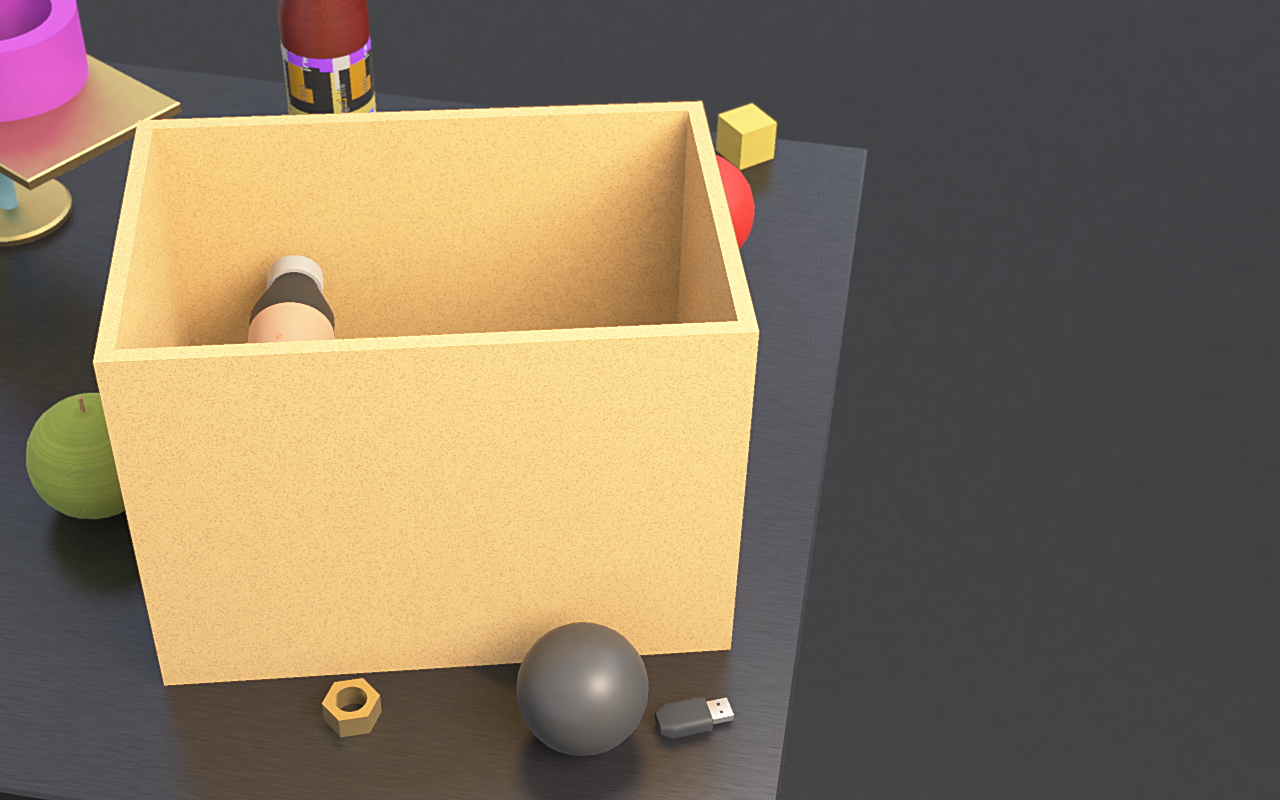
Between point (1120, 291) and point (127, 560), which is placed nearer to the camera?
point (127, 560)

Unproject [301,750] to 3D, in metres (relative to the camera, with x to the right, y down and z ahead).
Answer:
(-0.172, 0.178, 0.925)

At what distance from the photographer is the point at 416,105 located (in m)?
1.39

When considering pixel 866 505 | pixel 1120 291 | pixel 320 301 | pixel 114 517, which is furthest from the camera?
pixel 1120 291

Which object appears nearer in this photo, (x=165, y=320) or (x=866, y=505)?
(x=165, y=320)

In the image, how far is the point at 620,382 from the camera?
85.1 centimetres

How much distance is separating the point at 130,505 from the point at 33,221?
0.45 meters

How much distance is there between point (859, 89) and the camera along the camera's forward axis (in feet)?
9.79

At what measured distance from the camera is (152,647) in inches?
38.34

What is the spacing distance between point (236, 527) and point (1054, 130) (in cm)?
224.9

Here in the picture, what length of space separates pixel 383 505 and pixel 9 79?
438mm

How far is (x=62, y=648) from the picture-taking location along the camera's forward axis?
3.188 ft

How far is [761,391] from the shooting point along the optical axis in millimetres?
1147

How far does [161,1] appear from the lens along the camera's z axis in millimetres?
3140

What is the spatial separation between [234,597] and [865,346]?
5.420 ft

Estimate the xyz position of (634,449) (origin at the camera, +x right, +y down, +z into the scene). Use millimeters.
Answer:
(-3, 24, 880)

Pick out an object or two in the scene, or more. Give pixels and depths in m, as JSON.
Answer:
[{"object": "nut", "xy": [351, 696], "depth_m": 0.945}, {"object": "plug", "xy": [692, 716], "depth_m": 0.936}]

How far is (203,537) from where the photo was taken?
88.8 cm
